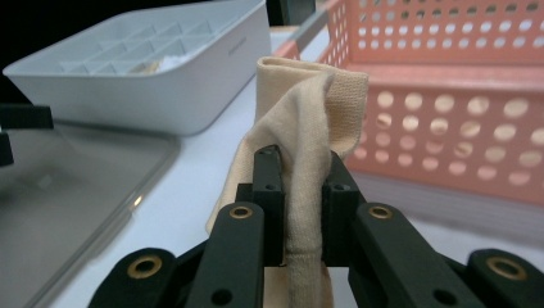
Operator: Tell me the distance from the viewpoint to the sock @ (308, 102). Tell me briefly.
Robot: Looks like 82 millimeters.
Operator: Please give distance of the spot at (217, 170) from the sock @ (308, 102). Tell me briefly.
Robot: About 184 millimeters.
Operator: Tell me if the spot at (171, 82) is beyond 600 millimeters from the camera.
Robot: Nope
Operator: From where this photo was taken, how far away is the spot at (529, 257)? Tell me briefly.
Robot: Estimated at 148 millimeters.
